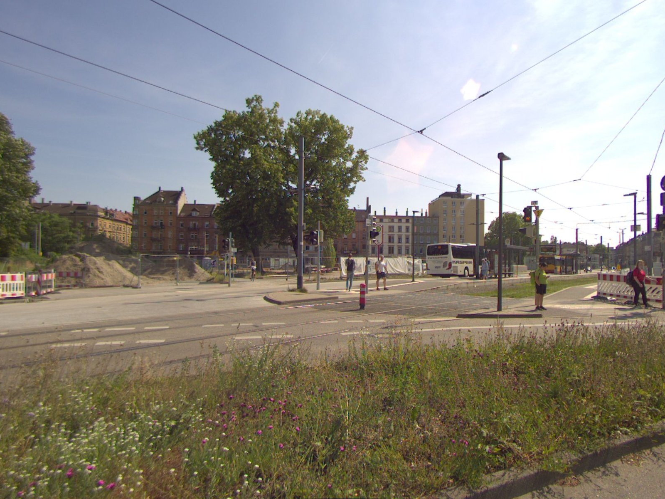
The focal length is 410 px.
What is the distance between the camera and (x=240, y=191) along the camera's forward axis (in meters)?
45.9

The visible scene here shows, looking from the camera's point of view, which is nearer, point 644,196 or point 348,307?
point 348,307

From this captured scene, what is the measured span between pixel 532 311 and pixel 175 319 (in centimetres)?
985

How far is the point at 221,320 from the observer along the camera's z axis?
394 inches

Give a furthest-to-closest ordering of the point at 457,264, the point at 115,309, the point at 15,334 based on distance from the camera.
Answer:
the point at 457,264, the point at 115,309, the point at 15,334

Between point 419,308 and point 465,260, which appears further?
point 465,260

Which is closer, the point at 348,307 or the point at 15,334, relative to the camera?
the point at 15,334

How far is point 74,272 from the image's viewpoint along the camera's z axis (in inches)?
1009

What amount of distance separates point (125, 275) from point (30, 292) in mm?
11865

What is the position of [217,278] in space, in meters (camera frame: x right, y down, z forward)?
(-8.79, 2.17, 31.73)

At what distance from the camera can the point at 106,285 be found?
2439cm

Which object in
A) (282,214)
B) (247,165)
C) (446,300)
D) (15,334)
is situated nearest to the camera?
(15,334)

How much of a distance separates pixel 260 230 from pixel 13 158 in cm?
2302

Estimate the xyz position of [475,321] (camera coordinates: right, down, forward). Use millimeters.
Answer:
(3443, 1668, 9744)

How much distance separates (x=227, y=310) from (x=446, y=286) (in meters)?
14.9

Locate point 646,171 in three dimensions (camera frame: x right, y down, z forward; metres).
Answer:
(20.72, -4.92, 26.38)

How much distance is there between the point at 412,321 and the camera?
32.6ft

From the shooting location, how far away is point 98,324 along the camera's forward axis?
30.9 feet

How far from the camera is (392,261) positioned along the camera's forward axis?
4207 centimetres

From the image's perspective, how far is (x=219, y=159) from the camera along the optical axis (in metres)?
50.4

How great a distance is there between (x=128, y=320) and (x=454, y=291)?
1479cm

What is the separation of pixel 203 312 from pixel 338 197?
130ft

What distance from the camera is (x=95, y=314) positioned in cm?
1121
